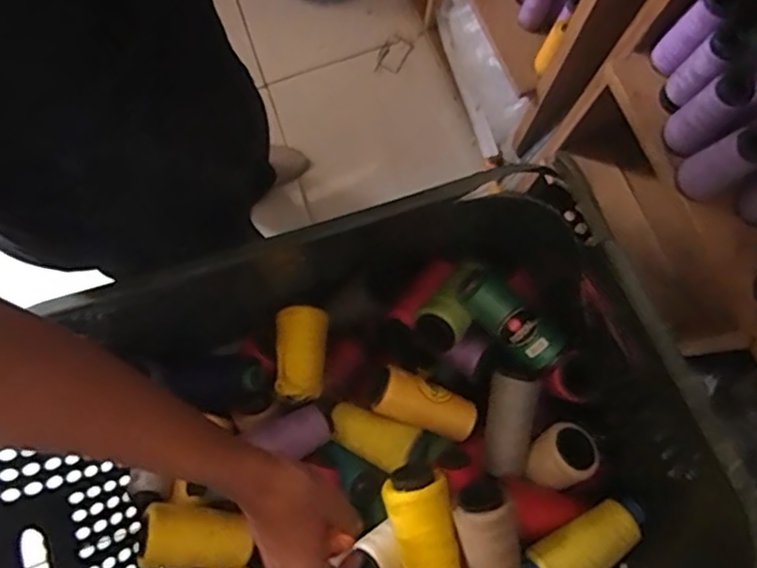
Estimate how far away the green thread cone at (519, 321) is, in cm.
64.0
